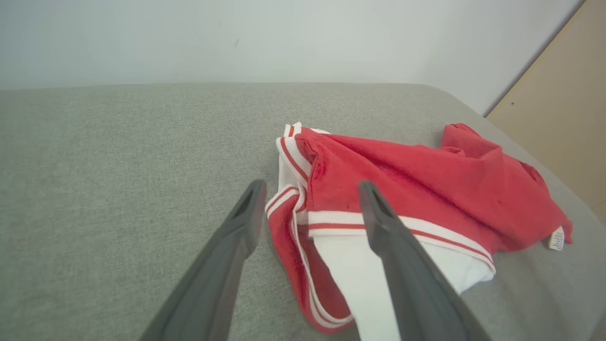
A string stretched from the point at <84, 96> to the point at <375, 47> would measure sixty-three centimetres.
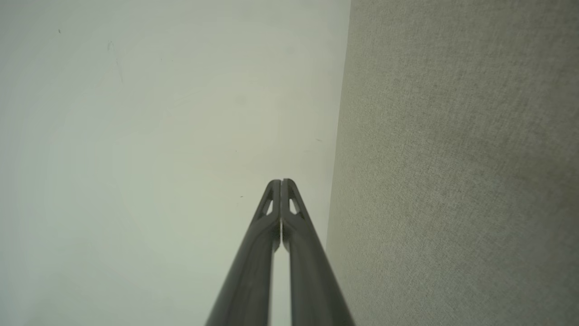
A string stretched from the point at <467, 165> to the point at <451, 205> would measure three centimetres.
